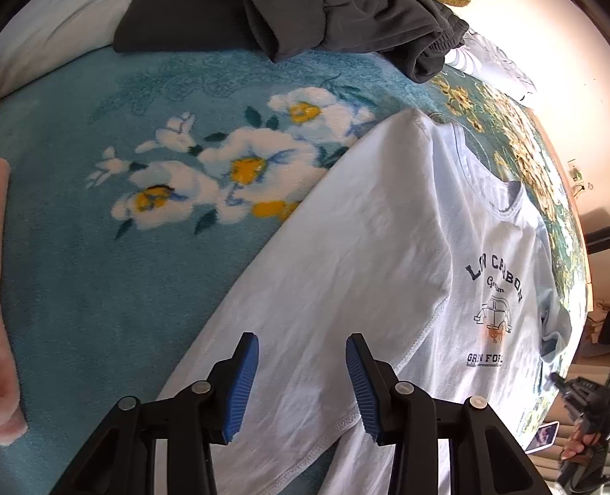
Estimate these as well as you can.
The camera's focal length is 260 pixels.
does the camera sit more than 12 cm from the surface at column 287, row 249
Yes.
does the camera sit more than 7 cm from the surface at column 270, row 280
Yes.
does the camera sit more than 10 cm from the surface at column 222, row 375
No.
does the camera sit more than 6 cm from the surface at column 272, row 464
Yes.
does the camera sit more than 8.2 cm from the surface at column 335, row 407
Yes.
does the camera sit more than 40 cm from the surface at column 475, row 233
No.
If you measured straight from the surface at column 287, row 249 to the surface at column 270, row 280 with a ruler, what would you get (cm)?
~2.2 cm.
